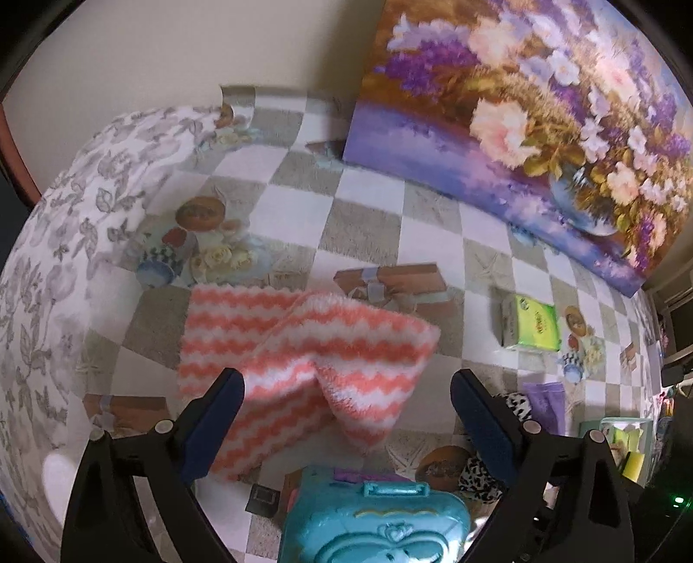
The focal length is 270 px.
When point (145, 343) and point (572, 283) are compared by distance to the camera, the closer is point (145, 343).
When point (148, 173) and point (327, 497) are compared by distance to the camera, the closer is point (327, 497).
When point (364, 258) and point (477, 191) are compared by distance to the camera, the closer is point (364, 258).
